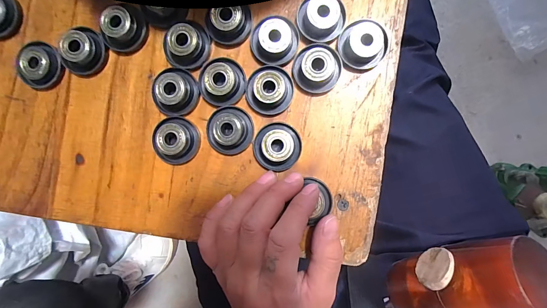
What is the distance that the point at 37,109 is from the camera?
8.08 inches

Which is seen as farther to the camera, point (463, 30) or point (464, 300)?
point (463, 30)

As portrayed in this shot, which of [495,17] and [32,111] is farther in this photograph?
[495,17]

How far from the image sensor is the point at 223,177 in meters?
0.200

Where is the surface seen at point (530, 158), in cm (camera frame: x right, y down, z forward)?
(60.9, 1.0, 66.0)

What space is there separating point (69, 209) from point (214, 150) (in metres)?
0.116

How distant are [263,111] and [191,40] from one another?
2.63 inches

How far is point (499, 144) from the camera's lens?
2.193ft

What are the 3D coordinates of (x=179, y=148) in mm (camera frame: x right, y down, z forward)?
(-63, -3, 187)

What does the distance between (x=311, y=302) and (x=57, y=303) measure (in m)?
0.309

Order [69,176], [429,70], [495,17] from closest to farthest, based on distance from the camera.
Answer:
[69,176] → [429,70] → [495,17]

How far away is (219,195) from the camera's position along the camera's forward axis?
0.200 m

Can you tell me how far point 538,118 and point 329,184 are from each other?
760 mm

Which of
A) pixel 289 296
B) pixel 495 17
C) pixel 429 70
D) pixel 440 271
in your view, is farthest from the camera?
pixel 495 17

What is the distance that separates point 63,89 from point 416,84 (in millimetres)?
419

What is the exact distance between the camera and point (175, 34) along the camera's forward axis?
0.611 ft

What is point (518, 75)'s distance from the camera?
663 mm

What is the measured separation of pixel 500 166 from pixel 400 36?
2.033ft

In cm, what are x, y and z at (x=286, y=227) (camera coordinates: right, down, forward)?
(0.8, 4.2, 16.1)

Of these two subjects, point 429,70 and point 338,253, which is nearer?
point 338,253

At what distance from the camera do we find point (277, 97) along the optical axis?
184mm

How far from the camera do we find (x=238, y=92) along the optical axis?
19.7 centimetres

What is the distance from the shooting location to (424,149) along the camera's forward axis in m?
0.370
